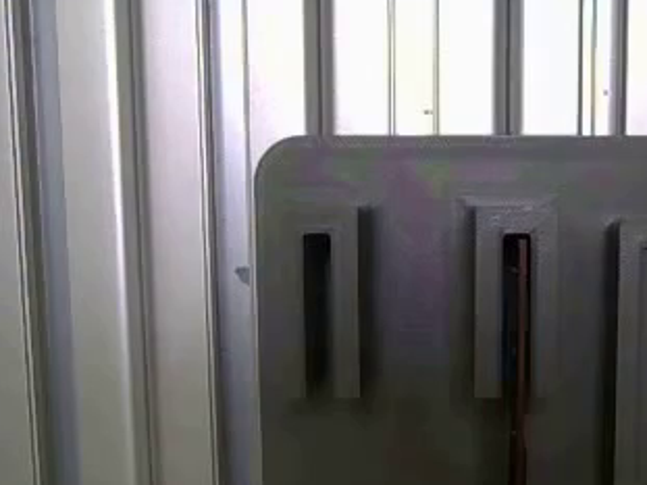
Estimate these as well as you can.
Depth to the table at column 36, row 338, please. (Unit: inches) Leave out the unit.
7.4
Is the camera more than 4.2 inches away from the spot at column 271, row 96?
Yep.
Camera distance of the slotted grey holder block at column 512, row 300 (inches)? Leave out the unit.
6.0
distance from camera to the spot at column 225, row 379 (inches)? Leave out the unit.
7.2
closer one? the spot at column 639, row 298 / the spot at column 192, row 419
spot at column 639, row 298
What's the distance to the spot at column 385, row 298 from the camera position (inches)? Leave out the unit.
6.6
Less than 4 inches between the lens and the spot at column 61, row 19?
Nope.
